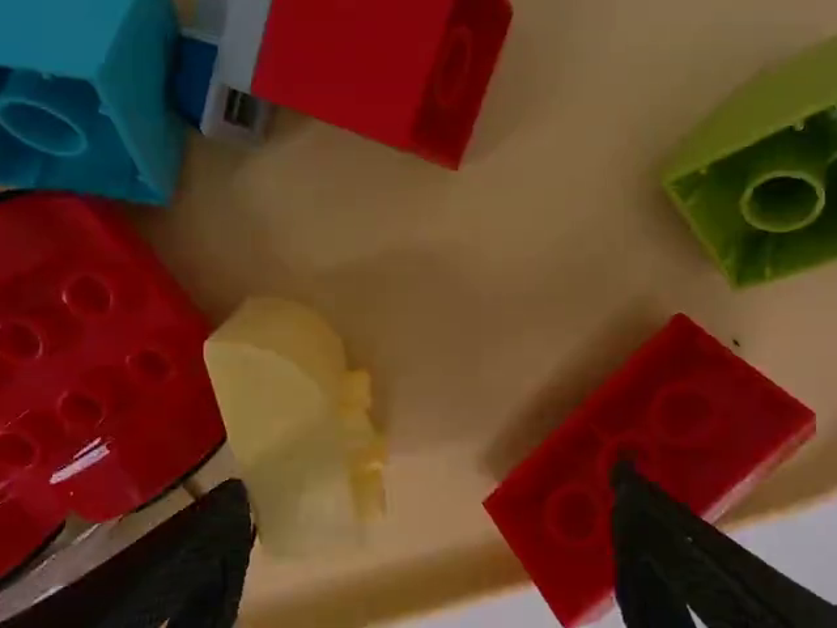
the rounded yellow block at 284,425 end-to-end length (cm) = 5.3
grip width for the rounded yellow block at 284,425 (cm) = 3.0
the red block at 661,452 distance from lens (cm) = 10.6
